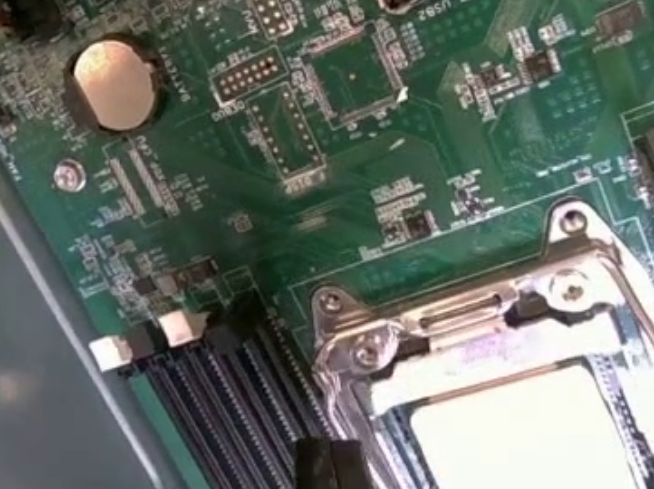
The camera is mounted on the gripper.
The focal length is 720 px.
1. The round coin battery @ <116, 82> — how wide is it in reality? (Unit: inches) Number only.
0.8
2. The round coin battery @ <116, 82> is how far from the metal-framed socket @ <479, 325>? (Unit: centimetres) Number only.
9.5
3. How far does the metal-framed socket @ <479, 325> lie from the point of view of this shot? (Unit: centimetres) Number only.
15.5
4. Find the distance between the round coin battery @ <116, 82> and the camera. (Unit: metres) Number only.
0.156
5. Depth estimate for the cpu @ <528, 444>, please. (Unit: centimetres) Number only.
16.1
